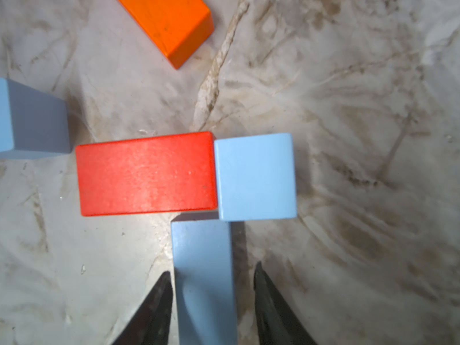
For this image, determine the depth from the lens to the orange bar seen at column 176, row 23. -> Roughly 9.1 cm
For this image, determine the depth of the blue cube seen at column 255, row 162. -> Roughly 7.3 cm
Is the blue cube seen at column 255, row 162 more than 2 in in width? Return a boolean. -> False
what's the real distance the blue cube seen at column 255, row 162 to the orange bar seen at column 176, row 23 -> Roughly 7.2 cm
